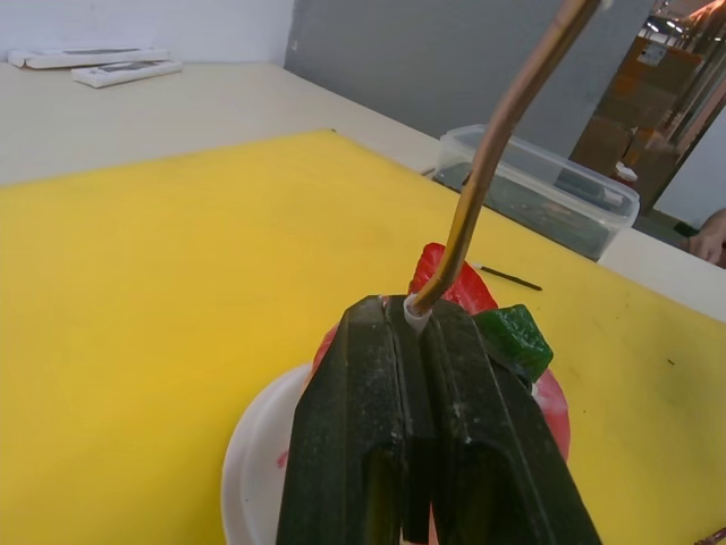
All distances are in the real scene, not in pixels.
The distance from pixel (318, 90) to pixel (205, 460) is 69 centimeters.
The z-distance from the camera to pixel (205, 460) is 17 centimeters.
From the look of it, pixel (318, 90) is 74 centimeters from the camera.
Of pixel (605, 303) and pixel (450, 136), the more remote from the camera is pixel (450, 136).
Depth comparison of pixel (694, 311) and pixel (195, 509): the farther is pixel (694, 311).
